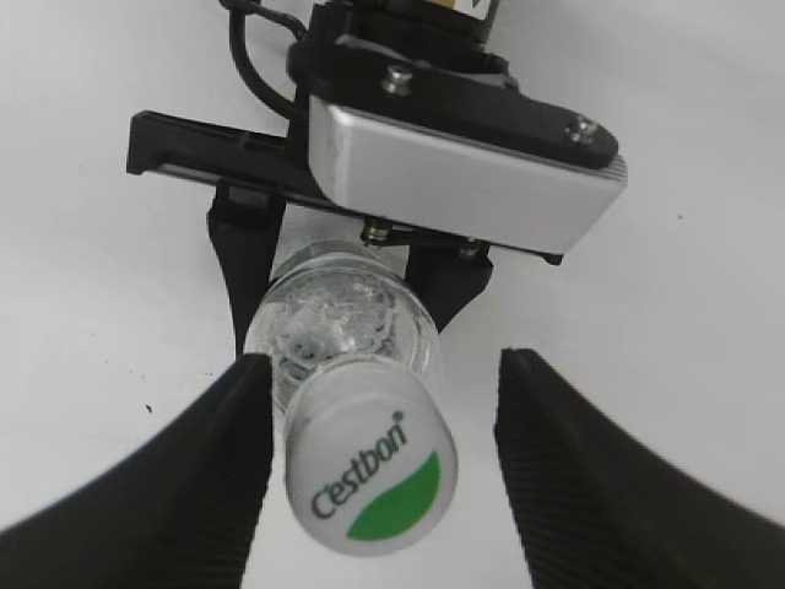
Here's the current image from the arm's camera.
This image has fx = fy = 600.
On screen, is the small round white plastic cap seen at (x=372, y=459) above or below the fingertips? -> below
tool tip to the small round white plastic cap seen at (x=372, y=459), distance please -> 1.4 cm
